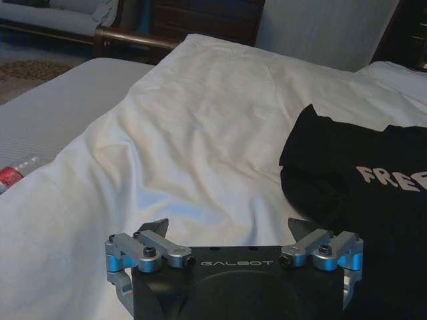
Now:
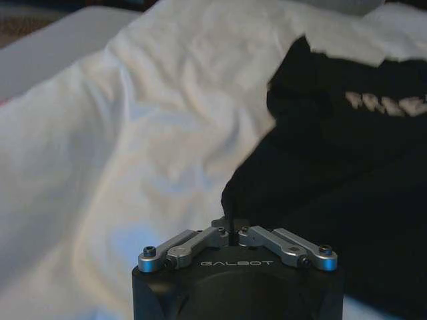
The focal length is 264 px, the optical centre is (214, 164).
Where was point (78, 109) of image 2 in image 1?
[83, 203]
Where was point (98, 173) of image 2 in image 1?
[102, 284]
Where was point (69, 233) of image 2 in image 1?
out of view
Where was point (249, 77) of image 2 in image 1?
[259, 151]
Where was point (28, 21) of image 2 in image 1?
[36, 65]
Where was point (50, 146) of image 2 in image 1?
[50, 259]
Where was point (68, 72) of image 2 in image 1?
[74, 152]
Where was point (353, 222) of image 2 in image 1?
out of view
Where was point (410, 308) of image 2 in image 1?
out of view
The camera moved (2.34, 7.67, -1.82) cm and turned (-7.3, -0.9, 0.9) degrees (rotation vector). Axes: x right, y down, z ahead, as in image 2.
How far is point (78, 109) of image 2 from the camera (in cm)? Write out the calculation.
In image 1: (83, 203)
Lens distortion: small
Corrected for the turn = (83, 203) rotated by (7.3, 0.9, -0.9) degrees = (90, 171)
Shift in y = 171 - 109 = 62 px
Pixels from centre = 171 - 164 = 7 px
Depth = (focal length * move down - pixels from centre * move ahead) / shift = (264 * 7.67 - 7 * (-1.82)) / 62 = (2024.88 - (-12.74)) / 62 = 2037.62 / 62 = 32.9 cm
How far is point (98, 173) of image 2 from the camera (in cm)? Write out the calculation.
In image 1: (102, 284)
Lens distortion: small
Corrected for the turn = (102, 284) rotated by (7.3, 0.9, -0.9) degrees = (114, 246)
Shift in y = 246 - 173 = 73 px
Pixels from centre = 246 - 164 = 82 px
Depth = (focal length * move down - pixels from centre * move ahead) / shift = (264 * 7.67 - 82 * (-1.82)) / 73 = (2024.88 - (-149.24)) / 73 = 2174.12 / 73 = 29.8 cm
